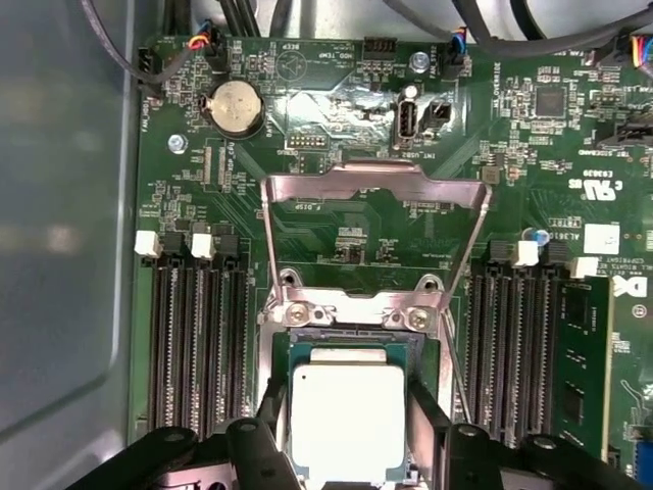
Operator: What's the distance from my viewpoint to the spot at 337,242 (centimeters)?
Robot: 15.9 cm
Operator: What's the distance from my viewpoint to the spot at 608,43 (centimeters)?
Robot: 14.9 cm
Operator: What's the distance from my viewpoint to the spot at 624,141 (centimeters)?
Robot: 14.9 cm
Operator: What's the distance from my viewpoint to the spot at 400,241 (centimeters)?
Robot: 15.9 cm
